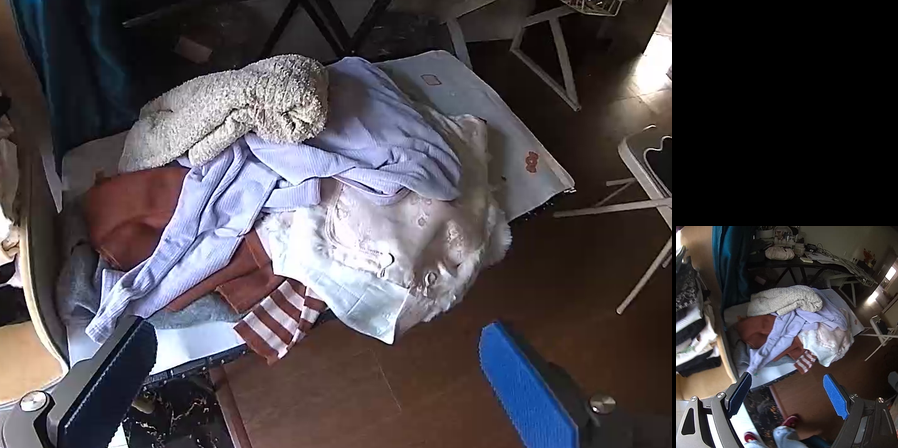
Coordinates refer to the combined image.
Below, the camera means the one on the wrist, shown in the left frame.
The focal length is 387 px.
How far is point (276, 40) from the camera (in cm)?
134.5
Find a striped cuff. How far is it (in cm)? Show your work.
Position in the image: (278, 321)
Edges: (261, 300), (300, 339)
Size in pixels = √((300 − 261)² + (339 − 300)²) = 55 px
Real size ≈ 7.5 cm
Depth = focal length × real size / size in pixels = 387 × 7.5 / 55 = 52.8 cm
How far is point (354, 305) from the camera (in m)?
0.521
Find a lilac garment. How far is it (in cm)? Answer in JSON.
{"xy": [354, 145], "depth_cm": 53.3}
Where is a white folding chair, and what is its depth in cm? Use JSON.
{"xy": [638, 155], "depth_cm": 85.4}
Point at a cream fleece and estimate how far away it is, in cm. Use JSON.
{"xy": [247, 108], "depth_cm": 48.4}
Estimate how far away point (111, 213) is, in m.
0.538
